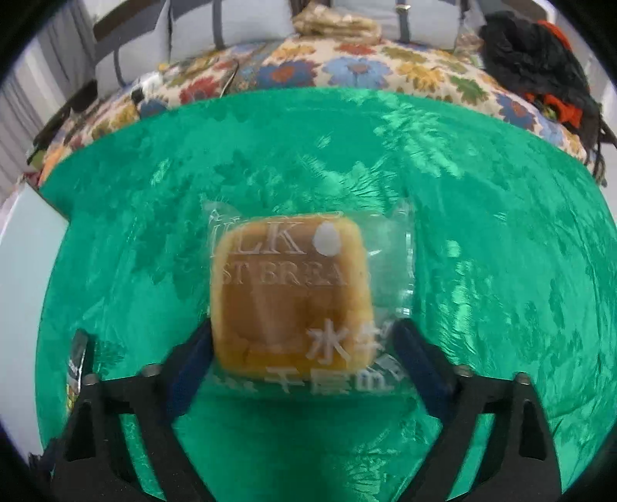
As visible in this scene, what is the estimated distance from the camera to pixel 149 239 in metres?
0.178

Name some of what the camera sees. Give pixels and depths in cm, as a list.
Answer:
- green cloth (482, 270): 13.8 cm
- bread pack (293, 297): 9.3 cm

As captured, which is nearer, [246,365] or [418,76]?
[246,365]

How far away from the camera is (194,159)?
0.214 m

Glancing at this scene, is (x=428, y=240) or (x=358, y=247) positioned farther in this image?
(x=428, y=240)

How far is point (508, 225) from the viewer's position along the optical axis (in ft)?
0.494

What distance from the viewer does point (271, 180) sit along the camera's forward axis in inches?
7.43

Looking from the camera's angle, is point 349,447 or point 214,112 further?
point 214,112

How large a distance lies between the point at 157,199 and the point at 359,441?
256mm

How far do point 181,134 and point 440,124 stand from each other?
310mm

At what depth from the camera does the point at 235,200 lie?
0.183m

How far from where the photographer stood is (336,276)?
0.308 ft

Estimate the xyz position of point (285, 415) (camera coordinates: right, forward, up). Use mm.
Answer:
(-12, 116, -91)

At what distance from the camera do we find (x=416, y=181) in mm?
174

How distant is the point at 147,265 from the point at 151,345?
67 millimetres

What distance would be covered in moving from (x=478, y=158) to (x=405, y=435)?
9.89 inches

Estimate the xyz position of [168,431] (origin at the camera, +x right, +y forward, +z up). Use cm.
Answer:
(-3.7, 4.3, -4.7)

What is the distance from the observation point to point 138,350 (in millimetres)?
138
